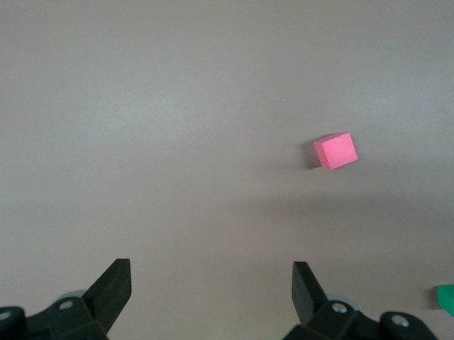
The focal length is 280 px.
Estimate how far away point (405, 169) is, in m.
0.619
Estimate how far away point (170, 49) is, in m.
0.599
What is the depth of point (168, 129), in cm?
62.3
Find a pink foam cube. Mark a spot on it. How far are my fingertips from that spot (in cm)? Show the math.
Where the fingertips would meet: pixel (211, 276), depth ≈ 16.4 cm
Pink foam cube: pixel (336, 151), depth ≈ 56.0 cm
Ahead = object depth − fingertip depth = 56.0 − 16.4 = 39.6 cm
Right of the fingertips ≈ 23.0 cm
Down from the fingertips ≈ -10.5 cm
Straight-line distance = √(ahead² + right² + down²) = √(39.6² + 23.0² + (-10.5)²) = 47.0 cm
